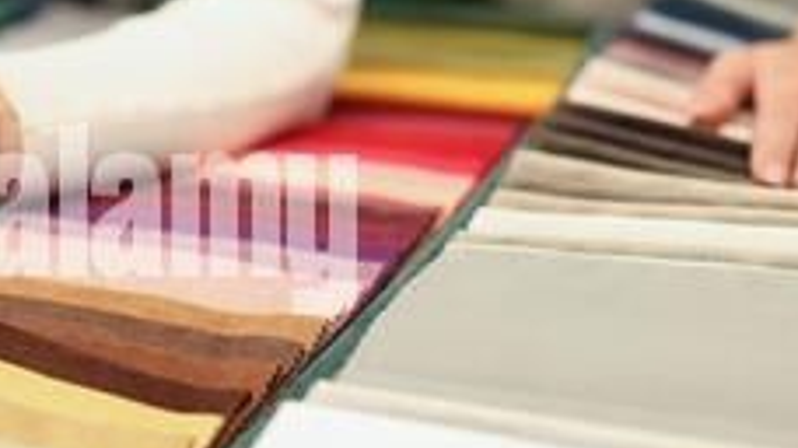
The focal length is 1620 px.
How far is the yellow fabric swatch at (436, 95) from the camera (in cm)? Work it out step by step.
Endpoints: (338, 81), (556, 100)
Physical span ~ 11.8 cm
Span in the image = sqrt((556 - 338)**2 + (100 - 81)**2) = 219 px
Distance from the camera = focal length * physical span / span in the image = 1620 * 11.8 / 219 = 87.3 cm
